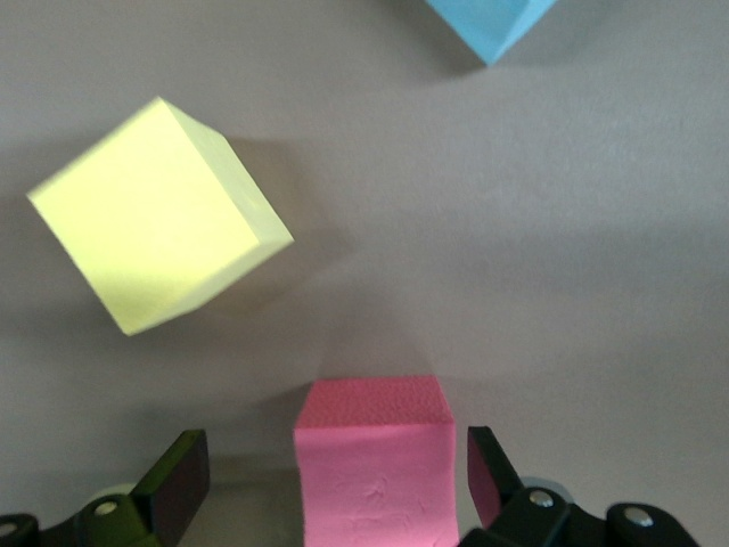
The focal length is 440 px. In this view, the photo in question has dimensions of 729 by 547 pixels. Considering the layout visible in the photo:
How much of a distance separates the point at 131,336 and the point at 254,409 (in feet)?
0.237

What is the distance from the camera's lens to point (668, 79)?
202 mm

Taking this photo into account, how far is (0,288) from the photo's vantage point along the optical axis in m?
0.222

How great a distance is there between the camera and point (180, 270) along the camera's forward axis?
154mm

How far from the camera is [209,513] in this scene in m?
0.229

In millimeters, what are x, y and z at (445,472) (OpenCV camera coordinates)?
(28, 71, 158)

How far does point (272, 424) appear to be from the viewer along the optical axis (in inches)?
8.79

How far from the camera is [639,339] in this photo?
213 millimetres

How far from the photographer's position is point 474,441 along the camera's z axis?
138mm

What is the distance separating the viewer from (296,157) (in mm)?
211

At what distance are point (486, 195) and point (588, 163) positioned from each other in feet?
0.163

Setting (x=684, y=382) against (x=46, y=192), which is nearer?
(x=46, y=192)

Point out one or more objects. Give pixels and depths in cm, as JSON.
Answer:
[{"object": "red block", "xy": [373, 463], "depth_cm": 15.9}]

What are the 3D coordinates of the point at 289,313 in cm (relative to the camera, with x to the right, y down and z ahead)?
(-3.8, 1.9, 21.8)

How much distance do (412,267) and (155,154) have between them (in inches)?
4.73

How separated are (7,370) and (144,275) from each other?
0.138 m
